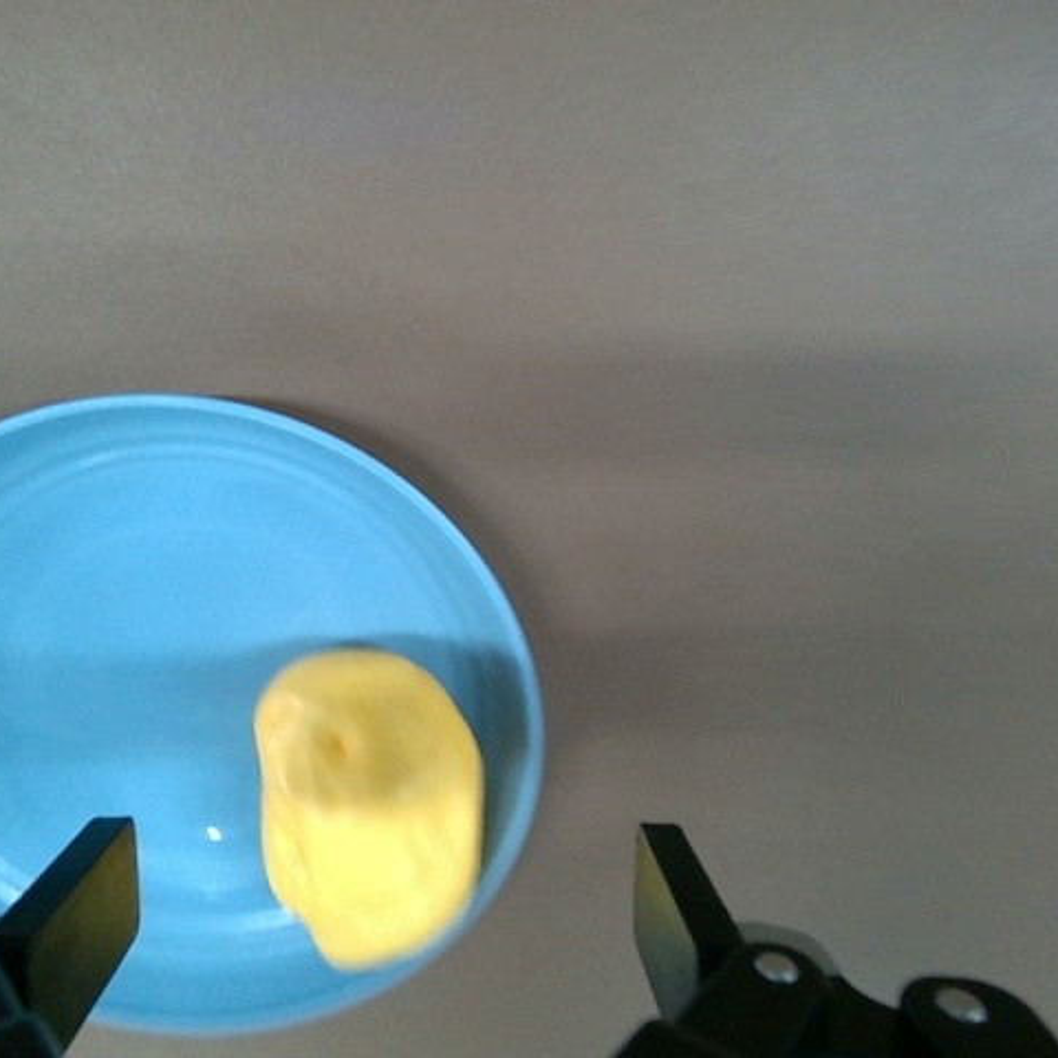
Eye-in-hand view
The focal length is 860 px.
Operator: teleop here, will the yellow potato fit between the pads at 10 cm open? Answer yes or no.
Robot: Yes
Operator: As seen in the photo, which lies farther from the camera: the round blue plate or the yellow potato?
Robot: The round blue plate
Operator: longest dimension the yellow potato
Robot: ~8.5 cm
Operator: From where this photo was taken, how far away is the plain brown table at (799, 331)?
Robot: ~23.6 cm
